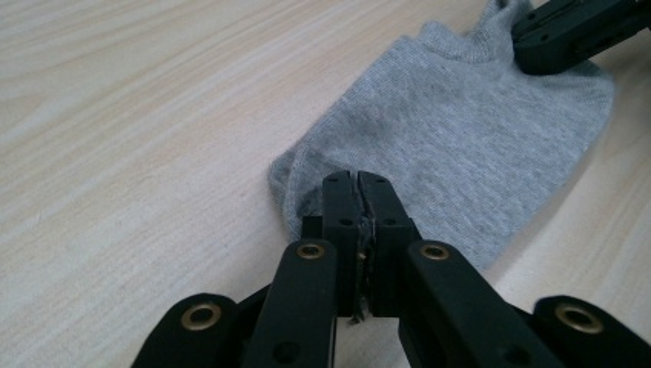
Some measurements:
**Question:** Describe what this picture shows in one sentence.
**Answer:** Two black robot grippers are at a piece of grey fabric lying on a light wood-grain surface.

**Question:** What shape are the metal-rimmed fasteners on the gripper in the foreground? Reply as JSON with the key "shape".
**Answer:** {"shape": "round"}

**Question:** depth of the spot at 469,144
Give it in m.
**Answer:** around 0.124 m

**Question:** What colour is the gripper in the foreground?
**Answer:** Black

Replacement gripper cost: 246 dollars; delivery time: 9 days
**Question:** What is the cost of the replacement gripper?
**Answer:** 246 dollars

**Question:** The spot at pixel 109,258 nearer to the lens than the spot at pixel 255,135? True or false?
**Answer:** true

